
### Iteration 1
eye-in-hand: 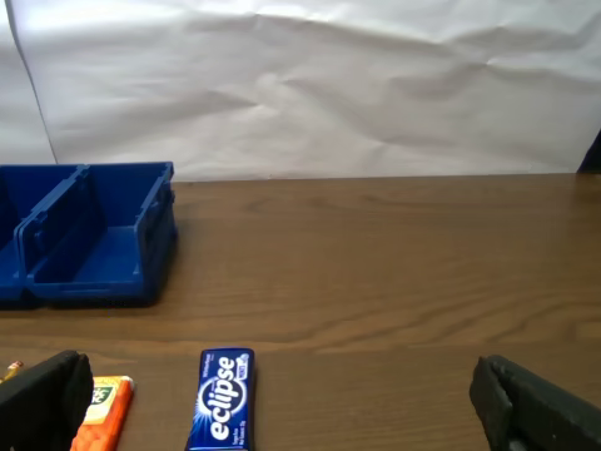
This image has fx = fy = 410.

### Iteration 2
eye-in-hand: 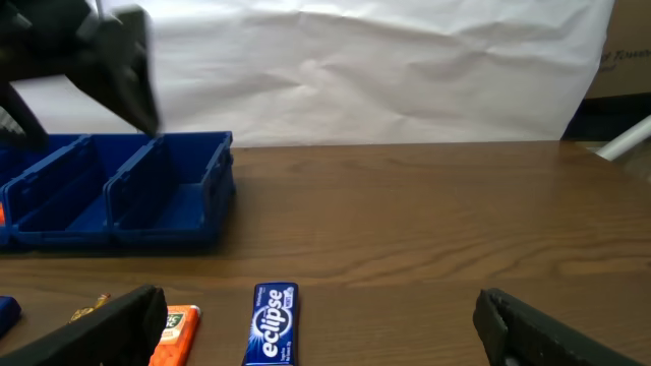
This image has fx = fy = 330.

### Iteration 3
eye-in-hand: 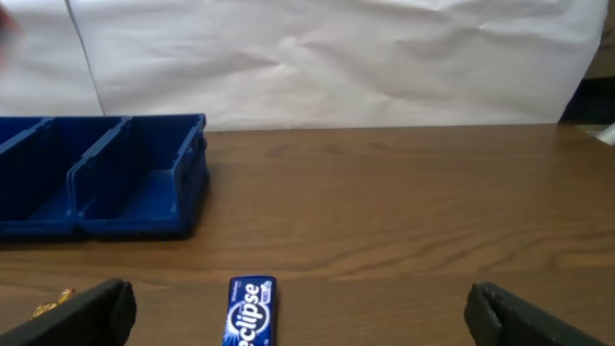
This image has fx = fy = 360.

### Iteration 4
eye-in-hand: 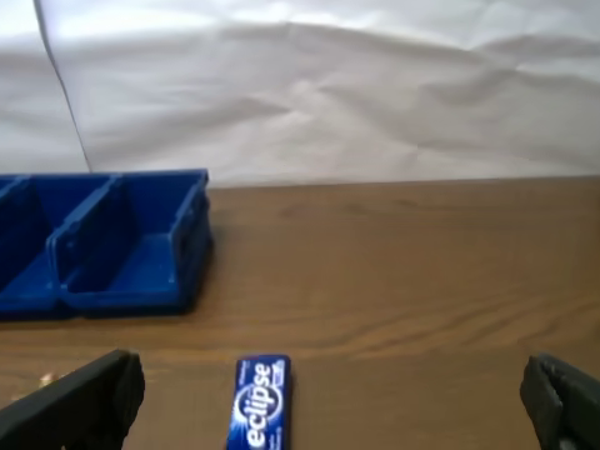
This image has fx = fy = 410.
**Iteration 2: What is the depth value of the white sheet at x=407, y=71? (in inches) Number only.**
21.8

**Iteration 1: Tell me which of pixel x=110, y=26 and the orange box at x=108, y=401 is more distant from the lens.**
pixel x=110, y=26

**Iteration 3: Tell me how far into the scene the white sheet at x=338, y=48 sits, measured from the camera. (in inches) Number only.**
21.5

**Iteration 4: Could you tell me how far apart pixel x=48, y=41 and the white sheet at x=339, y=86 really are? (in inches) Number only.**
14.0

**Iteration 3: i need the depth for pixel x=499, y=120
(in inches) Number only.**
25.5

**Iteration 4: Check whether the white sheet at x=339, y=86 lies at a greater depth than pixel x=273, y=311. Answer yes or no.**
yes

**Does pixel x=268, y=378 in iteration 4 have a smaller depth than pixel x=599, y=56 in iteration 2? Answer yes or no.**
yes

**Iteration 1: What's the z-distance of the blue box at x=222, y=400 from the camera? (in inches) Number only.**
10.1

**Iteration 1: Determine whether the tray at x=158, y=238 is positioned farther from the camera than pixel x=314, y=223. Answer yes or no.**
no

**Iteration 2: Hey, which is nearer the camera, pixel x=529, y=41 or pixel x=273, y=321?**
pixel x=273, y=321

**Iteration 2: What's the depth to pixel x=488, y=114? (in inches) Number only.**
24.1

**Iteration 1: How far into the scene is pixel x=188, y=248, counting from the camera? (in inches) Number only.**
17.8

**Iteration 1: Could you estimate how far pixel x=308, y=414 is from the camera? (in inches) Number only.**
10.9

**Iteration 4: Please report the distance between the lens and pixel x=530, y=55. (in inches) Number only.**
20.8

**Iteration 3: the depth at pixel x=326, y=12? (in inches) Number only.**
20.3

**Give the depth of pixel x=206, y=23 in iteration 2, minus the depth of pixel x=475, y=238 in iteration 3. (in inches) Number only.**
4.5

